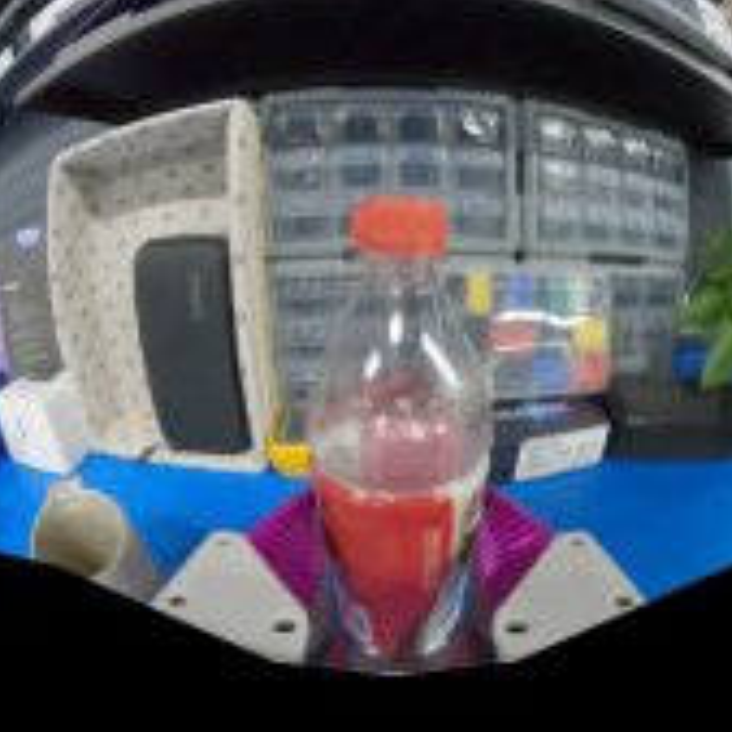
Q: Is distance camera to the blue desk at (669, 500) smaller than 0.1 m? (yes/no)
A: no
Q: The spot at pixel (366, 361): more than 0.13 m from the lens or not? (yes/no)
A: no
Q: The spot at pixel (288, 422) is how far from the camera?
A: 0.376 m
Q: The spot at pixel (101, 344) or the spot at pixel (136, 188), which one's closer?
A: the spot at pixel (136, 188)
Q: What's the camera depth reading for the spot at pixel (413, 175)?
A: 0.347 m
Q: Let me know the depth of the spot at pixel (335, 430).
A: 0.097 m
